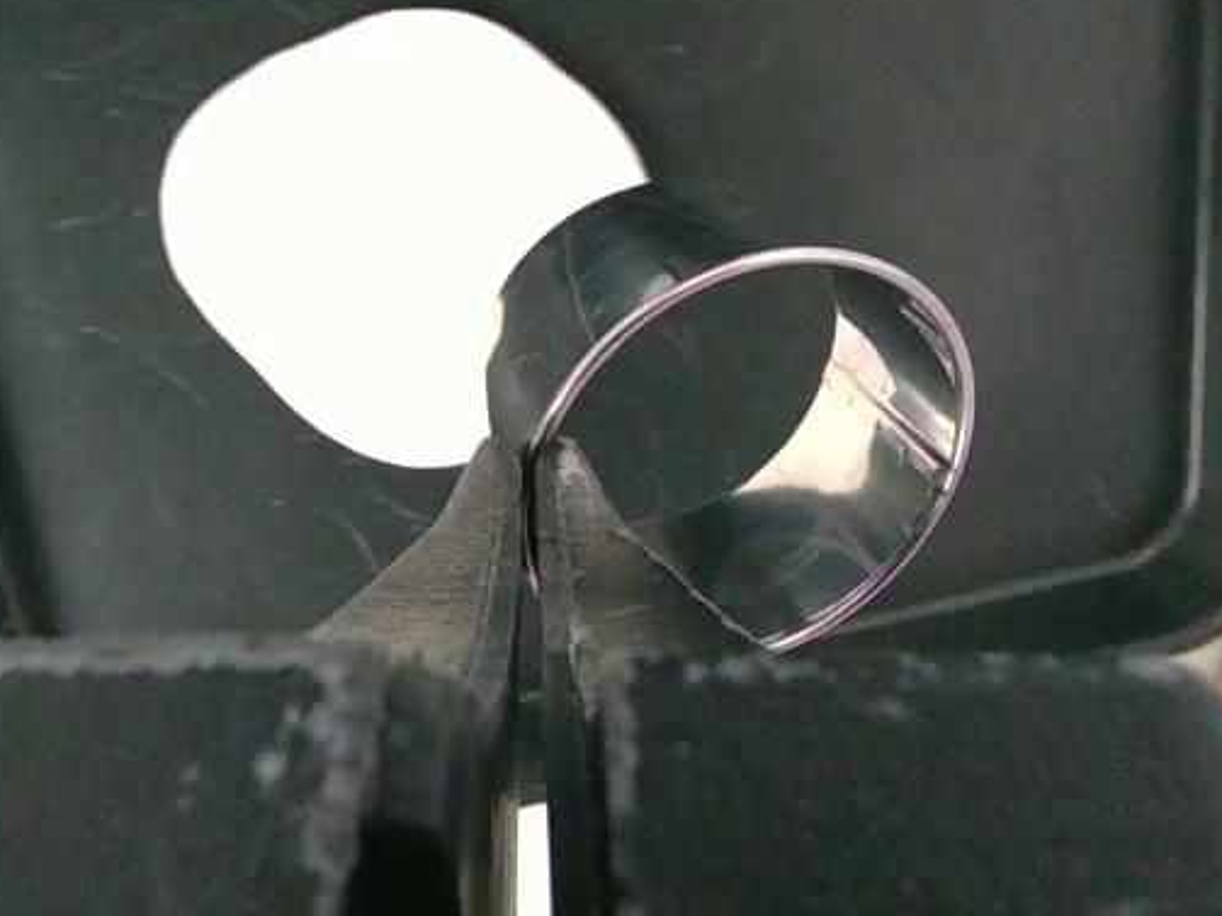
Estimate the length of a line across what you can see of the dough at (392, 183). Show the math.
True span ~ 9.6 cm
Edge pixels: (269, 380), (492, 25)
Apparent span = sqrt((492 - 269)**2 + (380 - 25)**2) = 419 px
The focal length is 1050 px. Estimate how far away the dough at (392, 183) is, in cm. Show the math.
Distance = focal length * true span / apparent span = 1050 * 9.6 / 419 = 24.1 cm
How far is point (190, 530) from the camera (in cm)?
25.3
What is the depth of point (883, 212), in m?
0.26
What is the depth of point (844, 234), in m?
0.26
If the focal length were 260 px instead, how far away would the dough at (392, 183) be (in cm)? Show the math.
Distance = focal length * true span / apparent span = 260 * 9.6 / 419 = 6.0 cm
